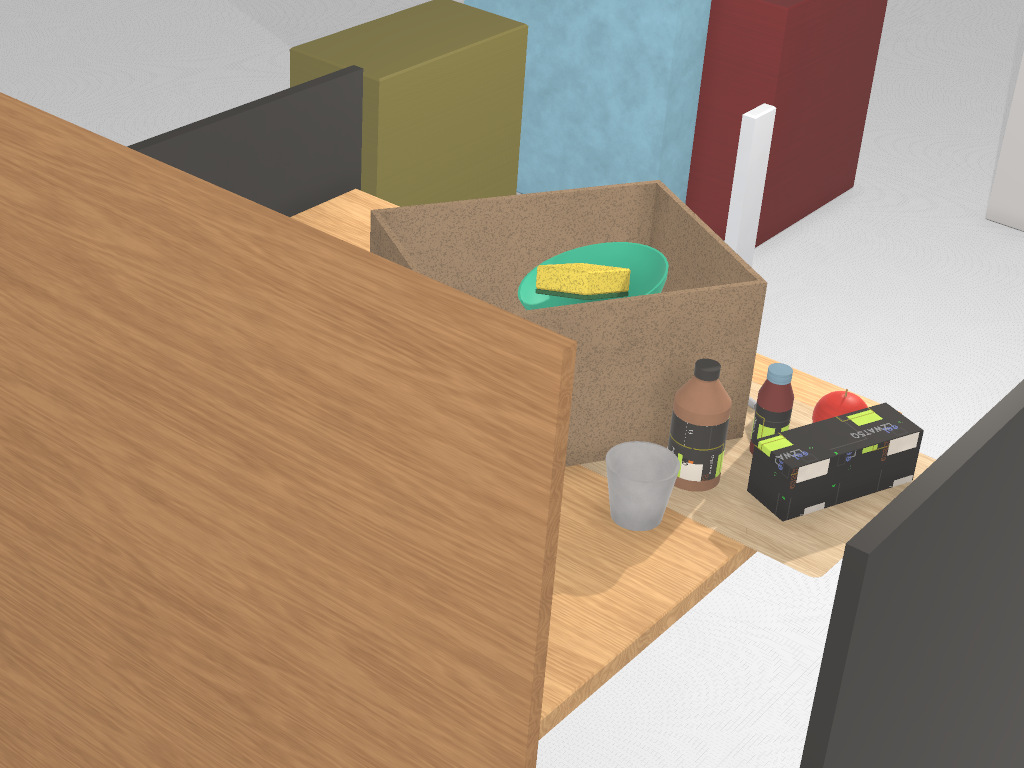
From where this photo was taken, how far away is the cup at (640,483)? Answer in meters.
1.89 metres
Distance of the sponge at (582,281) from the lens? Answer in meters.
2.06 metres
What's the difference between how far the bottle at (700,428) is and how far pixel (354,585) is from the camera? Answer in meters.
0.26 metres
